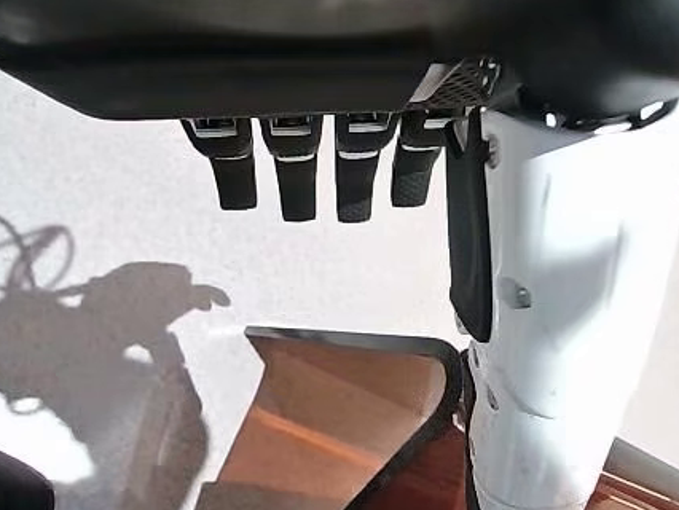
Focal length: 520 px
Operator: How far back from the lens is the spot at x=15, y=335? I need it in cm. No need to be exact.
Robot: Depth: 45 cm.
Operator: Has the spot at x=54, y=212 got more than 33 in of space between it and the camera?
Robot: No.
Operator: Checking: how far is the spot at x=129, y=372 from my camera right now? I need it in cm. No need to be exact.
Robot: About 49 cm.
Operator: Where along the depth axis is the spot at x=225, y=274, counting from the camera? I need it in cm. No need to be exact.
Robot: About 57 cm.
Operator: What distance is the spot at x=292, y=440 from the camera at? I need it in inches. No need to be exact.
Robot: 22 in or so.
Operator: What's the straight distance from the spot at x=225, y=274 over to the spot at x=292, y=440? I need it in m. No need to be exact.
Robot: Just about 0.20 m.
